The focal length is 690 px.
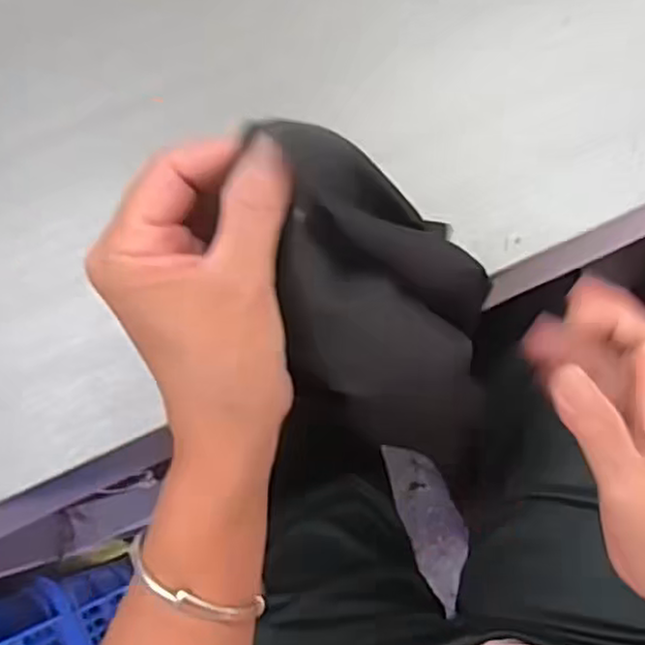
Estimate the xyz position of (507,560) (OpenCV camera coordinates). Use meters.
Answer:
(0.135, 0.171, 0.457)

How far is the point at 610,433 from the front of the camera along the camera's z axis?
0.28 metres

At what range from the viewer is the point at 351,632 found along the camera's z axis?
491 millimetres

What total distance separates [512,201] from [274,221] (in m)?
0.19

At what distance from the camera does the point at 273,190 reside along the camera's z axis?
0.27m

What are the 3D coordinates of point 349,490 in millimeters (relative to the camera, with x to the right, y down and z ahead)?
(30, 148, 579)

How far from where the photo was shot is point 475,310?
0.32 m

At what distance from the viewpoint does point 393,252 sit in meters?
0.29

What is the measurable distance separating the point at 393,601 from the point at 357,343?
0.994ft

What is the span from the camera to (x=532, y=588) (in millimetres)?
443

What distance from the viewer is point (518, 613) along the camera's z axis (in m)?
0.44

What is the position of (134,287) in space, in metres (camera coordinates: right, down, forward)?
(-0.064, -0.010, 0.269)

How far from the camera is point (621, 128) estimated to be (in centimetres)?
40.8

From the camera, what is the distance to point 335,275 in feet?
0.92
